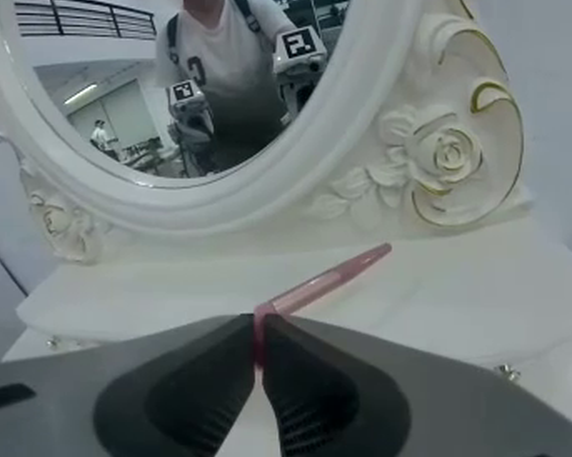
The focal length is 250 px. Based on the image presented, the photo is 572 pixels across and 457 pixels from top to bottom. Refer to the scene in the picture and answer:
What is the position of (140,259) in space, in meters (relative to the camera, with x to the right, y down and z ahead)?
(-0.204, 0.048, 0.325)

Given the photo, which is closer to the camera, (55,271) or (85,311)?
(85,311)

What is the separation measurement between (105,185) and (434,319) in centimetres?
36.8

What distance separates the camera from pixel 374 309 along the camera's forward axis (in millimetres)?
209

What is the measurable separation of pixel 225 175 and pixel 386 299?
0.642 ft

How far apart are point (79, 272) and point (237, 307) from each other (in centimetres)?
31.9

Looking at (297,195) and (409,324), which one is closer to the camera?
(409,324)

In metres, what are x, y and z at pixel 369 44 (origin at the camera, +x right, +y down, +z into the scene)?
(0.065, -0.134, 0.153)

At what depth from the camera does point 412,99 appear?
6.85 inches

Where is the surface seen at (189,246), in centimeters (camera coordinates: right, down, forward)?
(-11.7, 2.3, 29.3)

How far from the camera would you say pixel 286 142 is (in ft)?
0.702

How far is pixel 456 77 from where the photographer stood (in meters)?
0.159

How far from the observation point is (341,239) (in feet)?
0.851

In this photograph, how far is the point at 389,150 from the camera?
202 millimetres

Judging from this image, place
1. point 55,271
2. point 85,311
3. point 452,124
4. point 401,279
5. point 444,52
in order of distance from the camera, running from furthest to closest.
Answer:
point 55,271 → point 85,311 → point 401,279 → point 452,124 → point 444,52

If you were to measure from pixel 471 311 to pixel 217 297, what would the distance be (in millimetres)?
233

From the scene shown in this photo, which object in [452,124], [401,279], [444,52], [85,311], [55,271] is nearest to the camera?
[444,52]

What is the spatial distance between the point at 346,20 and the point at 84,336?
1.396ft

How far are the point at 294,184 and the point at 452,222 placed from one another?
0.540 feet

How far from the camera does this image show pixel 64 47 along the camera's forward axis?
2288 mm

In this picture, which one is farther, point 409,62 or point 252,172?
point 252,172

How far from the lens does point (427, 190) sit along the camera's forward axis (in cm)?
21.4

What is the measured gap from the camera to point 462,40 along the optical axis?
0.455ft
